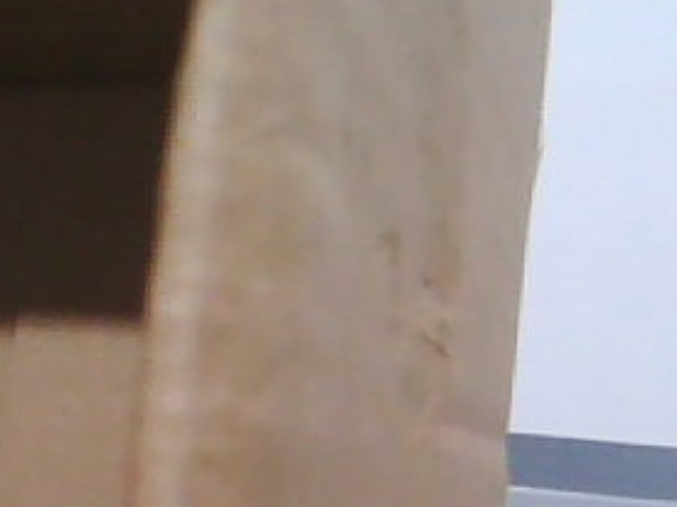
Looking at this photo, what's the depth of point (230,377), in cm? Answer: Maybe 8.1 cm.
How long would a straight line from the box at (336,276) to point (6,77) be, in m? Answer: About 0.264 m.
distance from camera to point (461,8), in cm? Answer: The camera is 15.0 cm from point (461,8).
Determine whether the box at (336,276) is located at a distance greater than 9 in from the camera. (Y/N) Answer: N.
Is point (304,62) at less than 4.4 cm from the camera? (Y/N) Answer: N.
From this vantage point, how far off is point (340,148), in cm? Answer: The camera is 10.2 cm from point (340,148).
